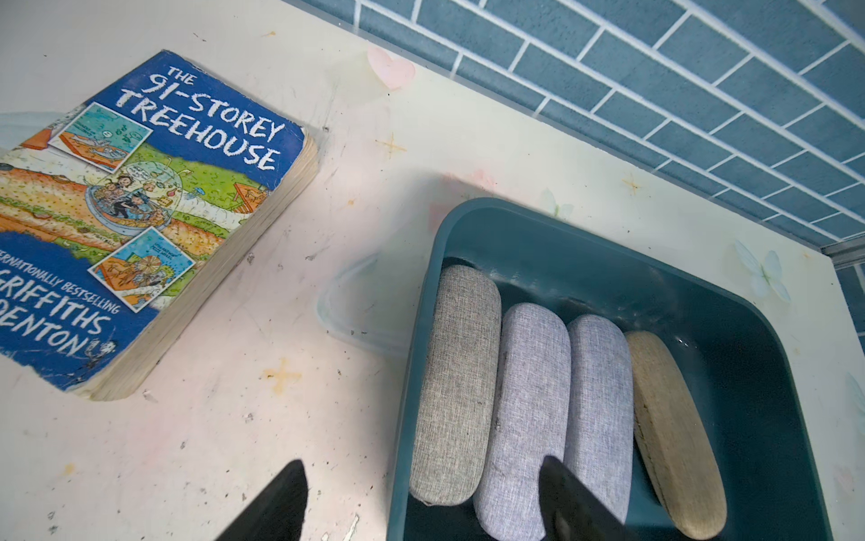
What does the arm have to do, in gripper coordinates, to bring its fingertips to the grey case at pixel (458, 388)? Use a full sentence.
The TCP reaches the grey case at pixel (458, 388) after a tool-frame translation of 2.4 cm right, 6.3 cm down and 9.3 cm forward.
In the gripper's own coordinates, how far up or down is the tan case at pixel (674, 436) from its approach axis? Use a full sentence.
The TCP, moving up or down in the gripper frame to center on the tan case at pixel (674, 436), needs to go 12.7 cm down.
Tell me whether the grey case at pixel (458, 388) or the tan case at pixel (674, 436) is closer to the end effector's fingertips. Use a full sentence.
For the grey case at pixel (458, 388) versus the tan case at pixel (674, 436), the item nearer the tool tip is the grey case.
